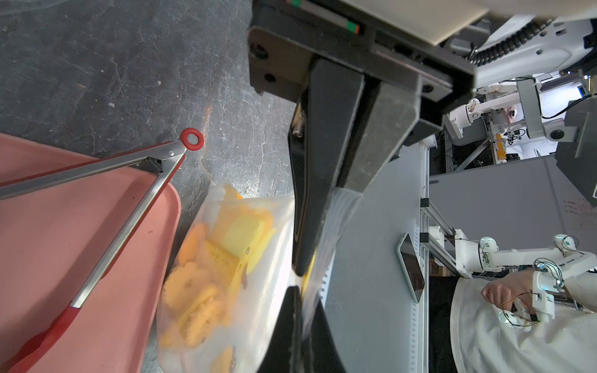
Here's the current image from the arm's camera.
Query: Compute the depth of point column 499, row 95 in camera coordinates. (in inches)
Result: 40.2 in
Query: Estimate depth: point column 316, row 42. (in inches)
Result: 3.0 in
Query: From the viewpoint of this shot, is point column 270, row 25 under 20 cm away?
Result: Yep
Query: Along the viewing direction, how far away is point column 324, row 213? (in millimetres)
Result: 84 mm
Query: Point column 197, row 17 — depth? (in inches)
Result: 11.0 in
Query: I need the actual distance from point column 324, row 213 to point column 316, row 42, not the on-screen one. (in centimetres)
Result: 6.0 cm
